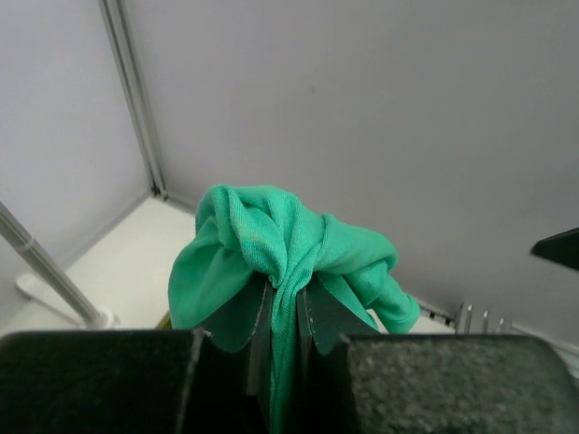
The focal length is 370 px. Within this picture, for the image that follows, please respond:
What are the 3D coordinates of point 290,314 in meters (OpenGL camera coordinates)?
(0.000, -0.027, -0.101)

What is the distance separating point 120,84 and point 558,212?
0.77 m

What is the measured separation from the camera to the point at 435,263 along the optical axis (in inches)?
26.36

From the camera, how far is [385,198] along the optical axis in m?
0.63

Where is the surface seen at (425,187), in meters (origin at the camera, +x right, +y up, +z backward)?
(0.215, 0.047, -0.578)

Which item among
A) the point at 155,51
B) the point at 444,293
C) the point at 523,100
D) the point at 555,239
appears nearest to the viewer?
the point at 555,239

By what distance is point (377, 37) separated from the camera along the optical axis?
0.47 metres

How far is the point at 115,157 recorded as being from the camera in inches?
29.96

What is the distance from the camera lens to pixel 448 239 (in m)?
0.62

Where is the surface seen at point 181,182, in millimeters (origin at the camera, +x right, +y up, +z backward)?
(-256, 82, -871)

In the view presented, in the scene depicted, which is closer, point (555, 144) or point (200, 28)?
point (555, 144)

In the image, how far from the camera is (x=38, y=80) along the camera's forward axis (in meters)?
0.57

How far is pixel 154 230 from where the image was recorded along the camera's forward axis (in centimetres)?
78.5

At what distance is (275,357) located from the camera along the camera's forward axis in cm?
9.5

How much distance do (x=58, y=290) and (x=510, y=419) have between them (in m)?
0.59

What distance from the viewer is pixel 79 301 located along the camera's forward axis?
54.0cm

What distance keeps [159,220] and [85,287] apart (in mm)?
201

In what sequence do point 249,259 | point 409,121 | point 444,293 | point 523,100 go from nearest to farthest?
point 249,259
point 523,100
point 409,121
point 444,293

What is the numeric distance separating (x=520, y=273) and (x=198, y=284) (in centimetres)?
62.1

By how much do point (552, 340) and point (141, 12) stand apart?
0.92 metres

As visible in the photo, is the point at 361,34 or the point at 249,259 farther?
the point at 361,34

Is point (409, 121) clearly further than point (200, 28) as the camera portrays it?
No

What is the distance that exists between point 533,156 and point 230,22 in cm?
46.7
